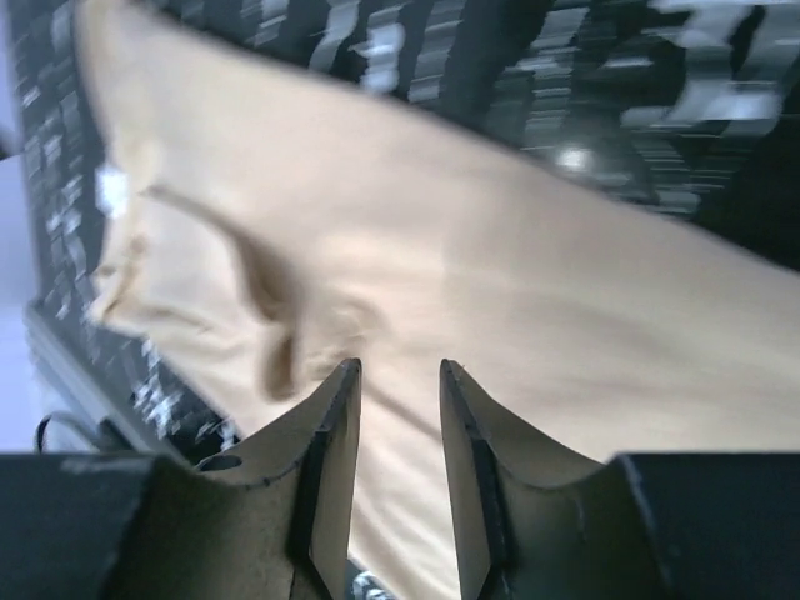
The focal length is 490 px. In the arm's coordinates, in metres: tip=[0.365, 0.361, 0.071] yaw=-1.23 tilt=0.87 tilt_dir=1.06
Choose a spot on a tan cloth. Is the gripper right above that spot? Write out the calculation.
Tan cloth: pixel (309, 225)
Going straight down, the gripper lands at: (487, 325)
Gap right in the picture ≈ -0.098 m
Gap up in the picture ≈ 0.034 m
Picture right, in the arm's axes = (cos(yaw), sin(yaw)) = (cos(-1.23), sin(-1.23)) = (0.334, -0.942)
Picture up, in the arm's axes = (-sin(yaw), cos(yaw)) = (0.942, 0.334)
Move = gap right · picture right + gap up · picture up = -0.098 · (0.334, -0.942) + 0.034 · (0.942, 0.334) = (-0.001, 0.104) m
Goal = tip + move = (0.365, 0.361) + (-0.001, 0.104) = (0.364, 0.465) m
Length of the move = √((-0.001)² + 0.104²) = 0.104 m
Lined up (within 0.02 m)? 0.104 ≥ 0.02, so no
